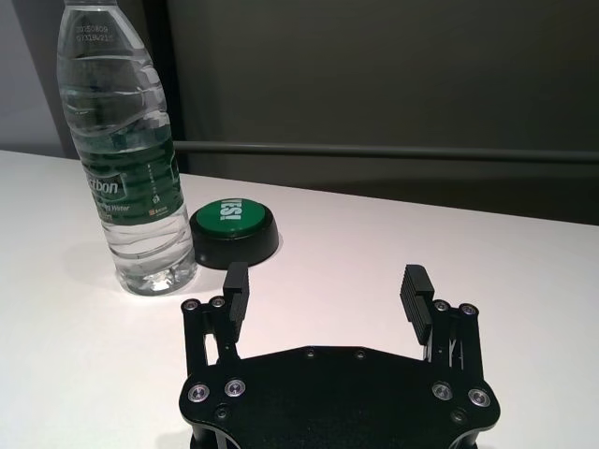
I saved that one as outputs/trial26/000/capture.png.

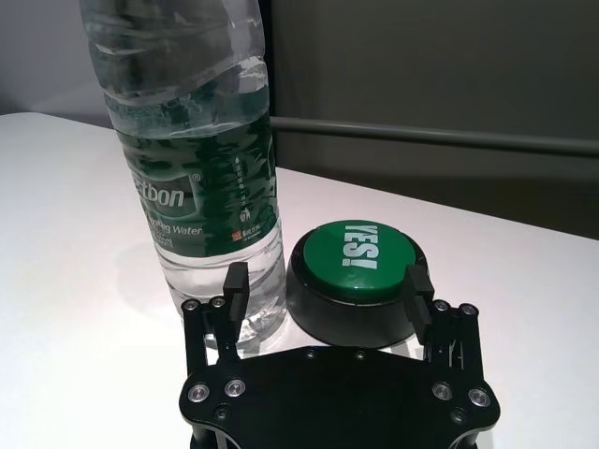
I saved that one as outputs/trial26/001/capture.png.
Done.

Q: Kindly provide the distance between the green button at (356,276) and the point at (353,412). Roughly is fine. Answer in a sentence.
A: The vector from the green button at (356,276) to the point at (353,412) has a length of 4in.
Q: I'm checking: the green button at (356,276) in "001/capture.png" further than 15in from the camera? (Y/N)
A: N
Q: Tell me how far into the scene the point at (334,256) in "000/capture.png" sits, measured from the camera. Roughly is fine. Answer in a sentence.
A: Looking through the camera, the point at (334,256) in "000/capture.png" is about 14in away.
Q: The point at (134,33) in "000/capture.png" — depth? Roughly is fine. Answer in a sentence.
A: The z-distance from the camera to the point at (134,33) in "000/capture.png" is 9in.
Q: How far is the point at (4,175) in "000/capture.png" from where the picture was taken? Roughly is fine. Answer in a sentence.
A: The point at (4,175) in "000/capture.png" lies at roughly 21in from the camera.
